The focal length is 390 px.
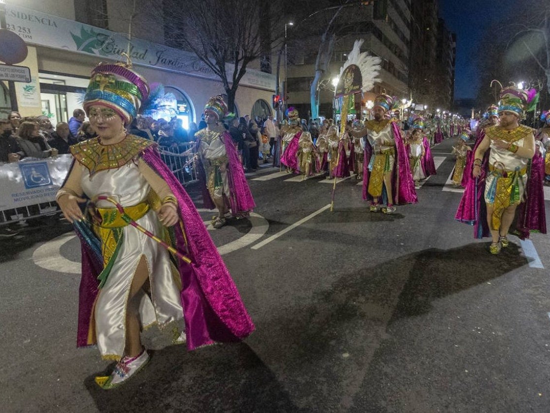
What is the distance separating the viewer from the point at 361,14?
48862 millimetres

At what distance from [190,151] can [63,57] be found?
6.60 m

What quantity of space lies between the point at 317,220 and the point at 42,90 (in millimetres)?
11738

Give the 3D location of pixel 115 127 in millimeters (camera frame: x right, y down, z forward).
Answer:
(-1004, -498, 2441)

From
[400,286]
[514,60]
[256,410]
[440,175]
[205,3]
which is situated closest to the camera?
[256,410]

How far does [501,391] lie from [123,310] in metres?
2.46

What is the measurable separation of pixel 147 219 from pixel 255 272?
84.5 inches

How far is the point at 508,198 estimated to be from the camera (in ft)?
16.0

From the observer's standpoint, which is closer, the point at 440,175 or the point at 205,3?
the point at 440,175

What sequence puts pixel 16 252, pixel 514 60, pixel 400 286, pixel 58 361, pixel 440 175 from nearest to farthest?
pixel 58 361
pixel 400 286
pixel 16 252
pixel 440 175
pixel 514 60

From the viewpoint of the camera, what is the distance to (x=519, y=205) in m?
5.26

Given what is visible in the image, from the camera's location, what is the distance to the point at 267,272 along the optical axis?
14.8 feet

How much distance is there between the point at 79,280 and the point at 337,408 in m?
3.37

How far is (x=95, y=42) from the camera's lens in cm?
1444

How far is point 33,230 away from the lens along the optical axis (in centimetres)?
660

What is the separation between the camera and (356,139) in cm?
1236

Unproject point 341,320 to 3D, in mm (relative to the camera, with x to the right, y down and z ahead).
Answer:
(580, 1003, 3407)

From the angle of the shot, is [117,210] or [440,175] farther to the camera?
[440,175]

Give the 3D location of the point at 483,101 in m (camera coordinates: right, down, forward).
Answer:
(31.87, -16.09, 59.27)

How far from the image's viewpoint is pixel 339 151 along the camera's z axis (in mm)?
8373

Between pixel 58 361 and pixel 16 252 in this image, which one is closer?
pixel 58 361

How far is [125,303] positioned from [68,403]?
0.69m

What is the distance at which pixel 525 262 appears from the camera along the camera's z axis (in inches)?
189
